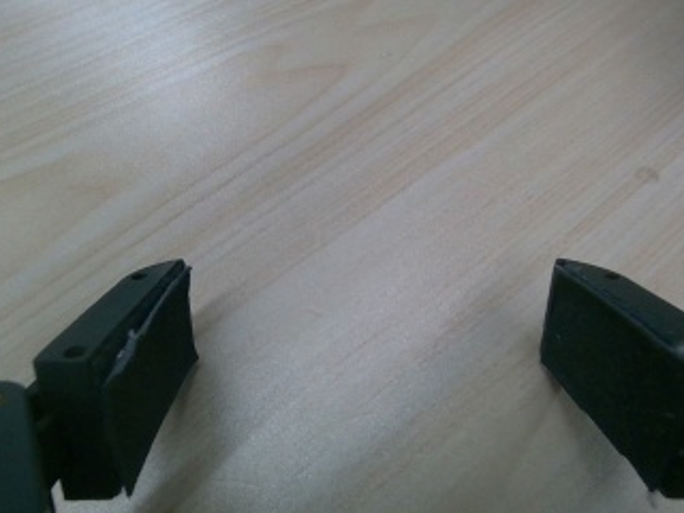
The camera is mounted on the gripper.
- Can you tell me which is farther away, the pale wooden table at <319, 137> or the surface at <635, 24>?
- The surface at <635, 24> is the more distant one.
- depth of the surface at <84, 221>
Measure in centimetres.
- The camera is 12.1 centimetres from the surface at <84, 221>.
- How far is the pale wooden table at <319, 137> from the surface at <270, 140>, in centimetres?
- It comes to 1.5 centimetres.
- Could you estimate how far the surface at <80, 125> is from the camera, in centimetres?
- I'd say 13.7 centimetres.
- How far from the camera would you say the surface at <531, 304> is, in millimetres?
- Looks like 115 millimetres.
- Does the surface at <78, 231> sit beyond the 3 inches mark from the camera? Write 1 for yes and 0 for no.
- 1
